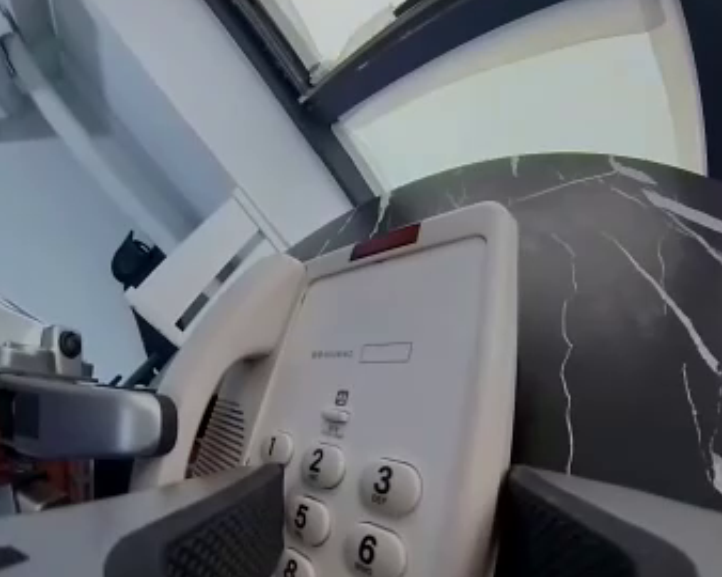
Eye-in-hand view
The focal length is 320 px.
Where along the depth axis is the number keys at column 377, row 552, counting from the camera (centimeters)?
About 7 centimeters from the camera.
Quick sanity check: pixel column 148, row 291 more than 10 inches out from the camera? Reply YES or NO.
YES
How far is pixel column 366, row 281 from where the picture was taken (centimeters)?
Pixel column 366, row 281 sits about 13 centimeters away.
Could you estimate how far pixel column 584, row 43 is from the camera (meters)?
0.39 meters, roughly.
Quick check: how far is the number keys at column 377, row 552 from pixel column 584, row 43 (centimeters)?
Straight line: 67 centimeters.
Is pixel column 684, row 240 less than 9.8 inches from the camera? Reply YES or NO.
YES
